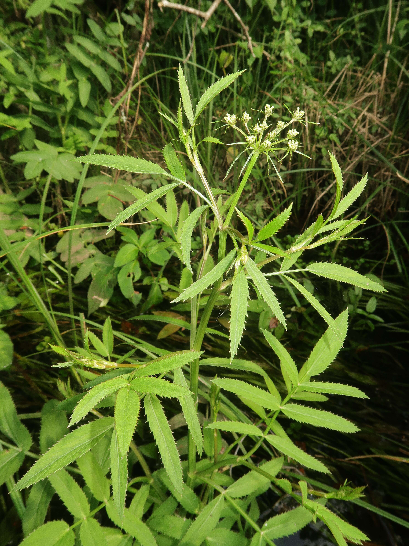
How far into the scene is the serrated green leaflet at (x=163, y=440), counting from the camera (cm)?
It's roughly 32.2 cm from the lens.
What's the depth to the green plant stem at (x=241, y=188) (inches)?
12.0 in.
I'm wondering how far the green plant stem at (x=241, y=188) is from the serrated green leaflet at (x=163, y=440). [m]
Looks like 0.202 m.
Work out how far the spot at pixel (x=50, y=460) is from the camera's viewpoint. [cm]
Roughly 31.5 cm.
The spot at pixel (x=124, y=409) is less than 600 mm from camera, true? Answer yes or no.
Yes
